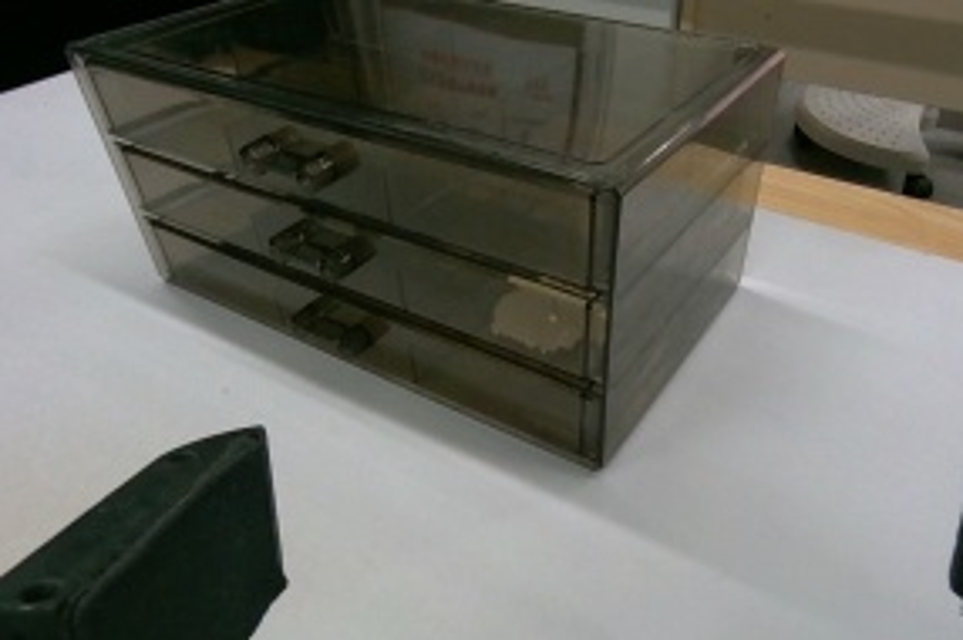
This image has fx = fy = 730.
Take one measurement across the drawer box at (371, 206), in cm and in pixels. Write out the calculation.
Real span ~ 25.6 cm
Edges: (118, 168), (737, 263)
Span in the image = sqrt((737 - 118)**2 + (263 - 168)**2) = 626 px
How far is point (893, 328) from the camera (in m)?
0.308
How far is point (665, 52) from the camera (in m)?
0.268
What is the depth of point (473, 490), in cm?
24.6
